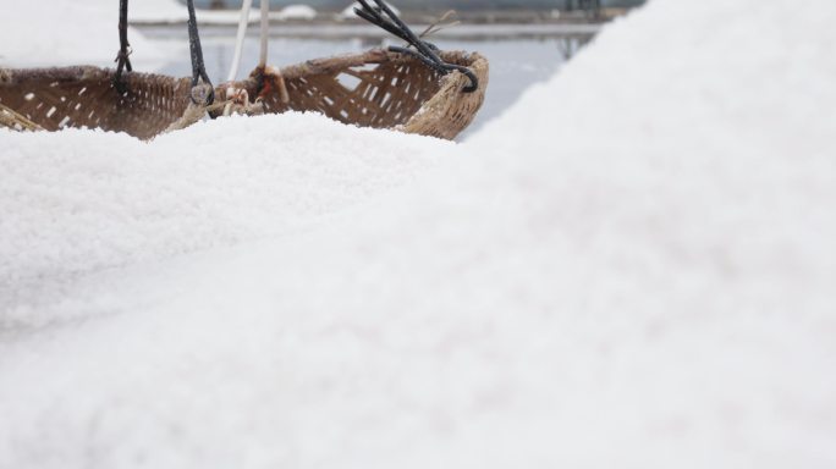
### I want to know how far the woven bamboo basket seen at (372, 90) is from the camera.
roughly 214.8 cm

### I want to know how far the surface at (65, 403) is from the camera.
roughly 111.9 cm

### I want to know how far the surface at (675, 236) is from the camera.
roughly 107.0 cm

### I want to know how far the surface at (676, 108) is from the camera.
roughly 109.8 cm

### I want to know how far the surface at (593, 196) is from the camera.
roughly 109.0 cm

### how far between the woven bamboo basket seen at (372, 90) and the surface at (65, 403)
roughly 113.8 cm

